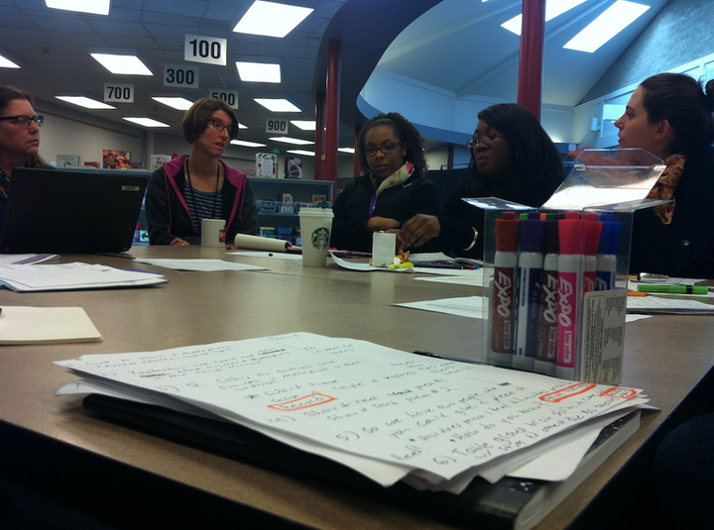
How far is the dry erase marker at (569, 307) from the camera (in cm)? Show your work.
Edge pixels: (571, 219), (568, 380)
True size parallel to the image plane ~ 12.9 cm
Apparent size = sqrt((571 - 568)**2 + (380 - 219)**2) = 161 px
Focal length ~ 530 px
Depth = focal length * true size / apparent size = 530 * 12.9 / 161 = 42.5 cm
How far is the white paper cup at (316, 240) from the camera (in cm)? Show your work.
Edge pixels: (316, 207), (316, 266)
True size parallel to the image plane ~ 16.2 cm
Apparent size = 266 - 207 = 59 px
Depth = focal length * true size / apparent size = 530 * 16.2 / 59 = 145.5 cm
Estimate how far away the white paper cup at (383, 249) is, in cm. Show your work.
Edge pixels: (384, 231), (382, 267)
True size parallel to the image plane ~ 10.2 cm
Apparent size = sqrt((384 - 382)**2 + (267 - 231)**2) = 36 px
Depth = focal length * true size / apparent size = 530 * 10.2 / 36 = 150.2 cm
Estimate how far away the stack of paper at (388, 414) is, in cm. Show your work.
Edge pixels: (55, 363), (552, 448)
True size parallel to the image plane ~ 31.1 cm
Apparent size = sqrt((552 - 55)**2 + (448 - 363)**2) = 504 px
Depth = focal length * true size / apparent size = 530 * 31.1 / 504 = 32.7 cm
